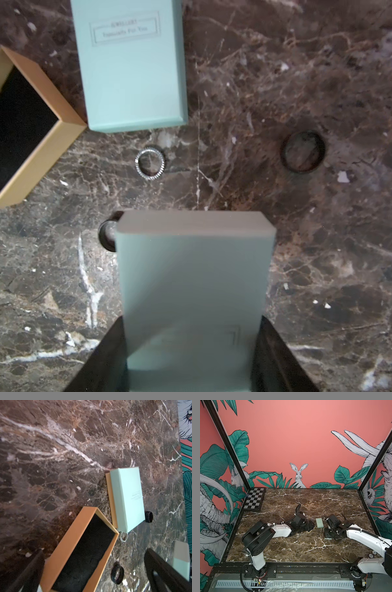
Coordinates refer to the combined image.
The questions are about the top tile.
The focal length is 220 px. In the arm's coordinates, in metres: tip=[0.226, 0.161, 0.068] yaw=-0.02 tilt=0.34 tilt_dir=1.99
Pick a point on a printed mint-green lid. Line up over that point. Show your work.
Printed mint-green lid: pixel (134, 68)
Where the gripper would land: (190, 326)
Offset right in the image ≈ -0.032 m
Offset up in the image ≈ 0.108 m
Image right, in the arm's axes = (cos(yaw), sin(yaw)) = (cos(-0.02), sin(-0.02)) = (1.000, -0.020)
Image up, in the arm's axes = (-sin(yaw), cos(yaw)) = (0.020, 1.000)
Move = offset right × image right + offset up × image up = -0.032 × (1.000, -0.020) + 0.108 × (0.020, 1.000) = (-0.030, 0.109) m
Target = tip + move = (0.226, 0.161) + (-0.030, 0.109) = (0.196, 0.270) m
Distance to move = √((-0.030)² + 0.109²) = 0.113 m
Lined up before the move (within 0.02 m)? 0.113 ≥ 0.02, so no
